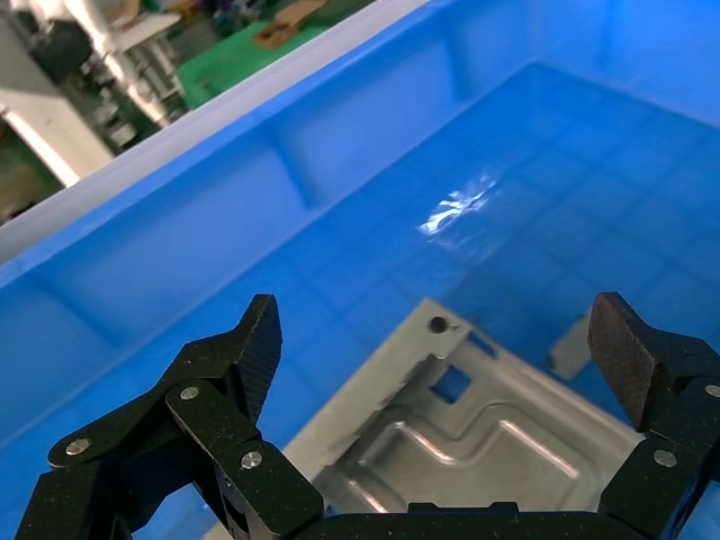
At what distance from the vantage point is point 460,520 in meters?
0.070

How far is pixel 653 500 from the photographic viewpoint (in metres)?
0.071

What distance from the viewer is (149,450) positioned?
0.326 feet

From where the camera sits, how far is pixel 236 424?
98mm

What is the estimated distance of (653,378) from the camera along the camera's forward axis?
0.114m

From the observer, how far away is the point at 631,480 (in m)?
0.075

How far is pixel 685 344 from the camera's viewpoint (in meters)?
0.118

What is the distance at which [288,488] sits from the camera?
81 millimetres

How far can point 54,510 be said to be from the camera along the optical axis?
8.1 centimetres
